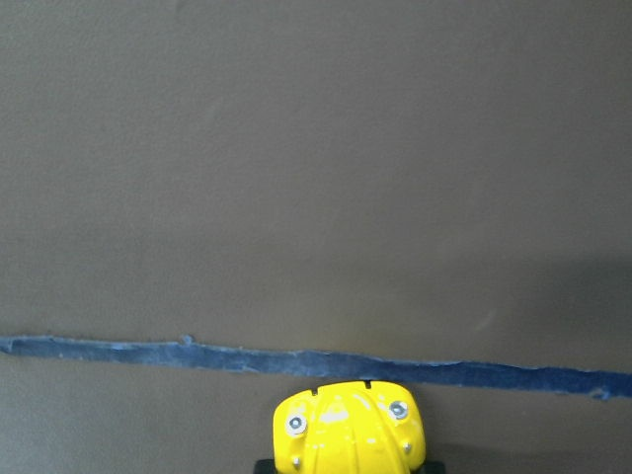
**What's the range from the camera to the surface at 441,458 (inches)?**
8.0 inches

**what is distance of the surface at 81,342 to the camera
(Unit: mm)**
210 millimeters

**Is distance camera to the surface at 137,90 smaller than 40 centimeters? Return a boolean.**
true

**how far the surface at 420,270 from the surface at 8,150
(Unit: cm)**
19.3 centimeters

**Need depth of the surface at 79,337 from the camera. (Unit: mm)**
210 millimeters

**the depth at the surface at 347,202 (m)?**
0.202 meters

